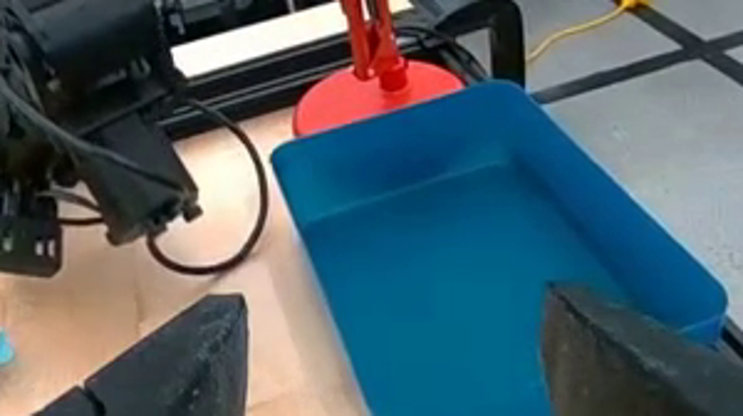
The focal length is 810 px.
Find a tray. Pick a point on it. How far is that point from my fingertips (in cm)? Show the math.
Where the fingertips would meet: at (392, 312), depth: about 10.9 cm
Tray: at (456, 209), depth: about 58.1 cm
Ahead = object depth - fingertip depth = 58.1 - 10.9 = 47.2 cm
Right of the fingertips: about 9.2 cm
Down from the fingertips: about 0.6 cm
Straight-line distance = sqrt(ahead^2 + right^2 + down^2) = sqrt(47.2^2 + 9.2^2 + 0.6^2) = 48.1 cm
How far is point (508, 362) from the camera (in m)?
0.463
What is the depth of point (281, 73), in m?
0.761
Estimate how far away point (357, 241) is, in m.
0.572
